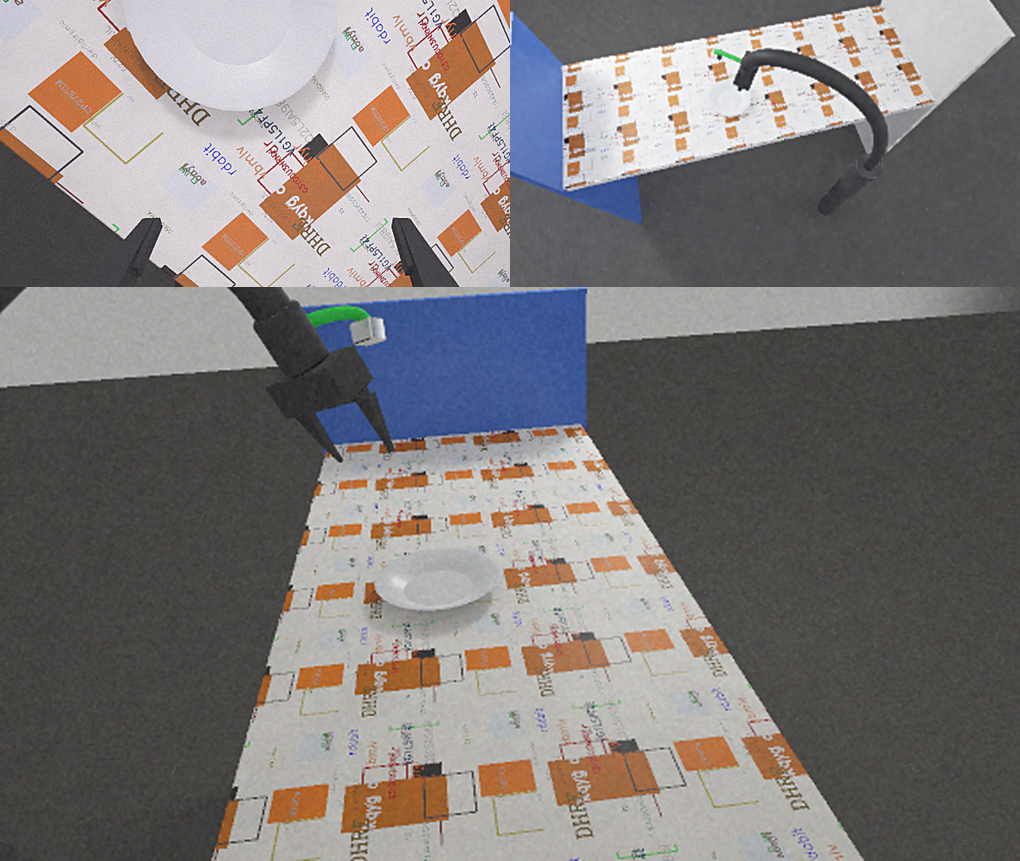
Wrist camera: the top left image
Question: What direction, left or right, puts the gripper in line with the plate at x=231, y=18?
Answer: Left

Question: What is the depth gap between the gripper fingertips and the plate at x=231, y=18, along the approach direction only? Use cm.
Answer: ~21 cm

